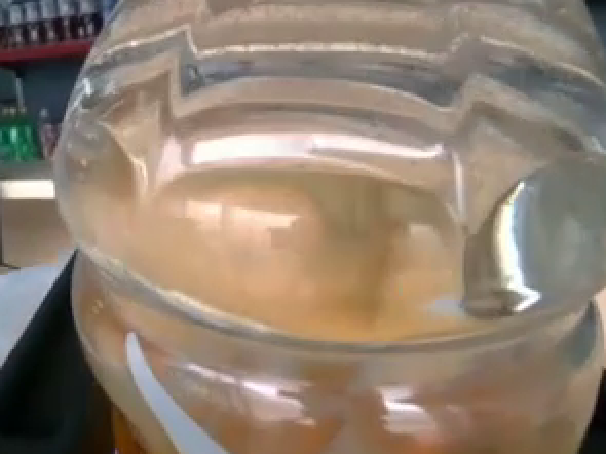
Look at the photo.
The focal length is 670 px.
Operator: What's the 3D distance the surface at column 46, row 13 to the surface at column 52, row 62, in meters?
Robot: 0.173 m
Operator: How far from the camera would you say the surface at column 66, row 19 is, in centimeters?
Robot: 202.2 cm
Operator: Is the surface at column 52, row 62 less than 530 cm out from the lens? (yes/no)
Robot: yes
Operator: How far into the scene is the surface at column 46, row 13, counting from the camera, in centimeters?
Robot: 202.3 cm
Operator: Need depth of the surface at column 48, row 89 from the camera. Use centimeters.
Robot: 221.1 cm
